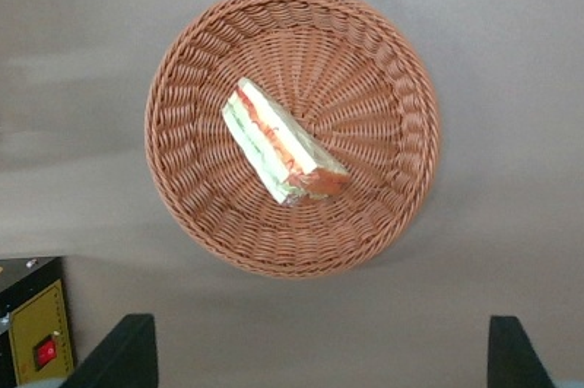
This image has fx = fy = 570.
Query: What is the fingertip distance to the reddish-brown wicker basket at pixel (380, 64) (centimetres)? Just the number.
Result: 44.6
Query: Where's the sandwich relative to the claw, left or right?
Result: left
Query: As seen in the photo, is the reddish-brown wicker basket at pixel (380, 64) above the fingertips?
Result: yes
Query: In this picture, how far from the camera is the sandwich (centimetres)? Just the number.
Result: 51.5
